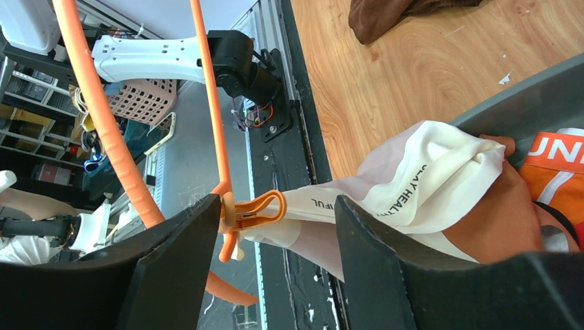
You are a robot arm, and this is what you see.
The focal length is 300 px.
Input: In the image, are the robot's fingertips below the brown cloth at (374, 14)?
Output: yep
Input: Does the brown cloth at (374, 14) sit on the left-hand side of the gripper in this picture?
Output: nope
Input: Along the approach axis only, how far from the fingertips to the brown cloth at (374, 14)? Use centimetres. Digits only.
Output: 35.0
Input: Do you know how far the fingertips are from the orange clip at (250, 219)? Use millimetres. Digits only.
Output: 16
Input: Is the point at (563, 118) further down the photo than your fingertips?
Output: nope
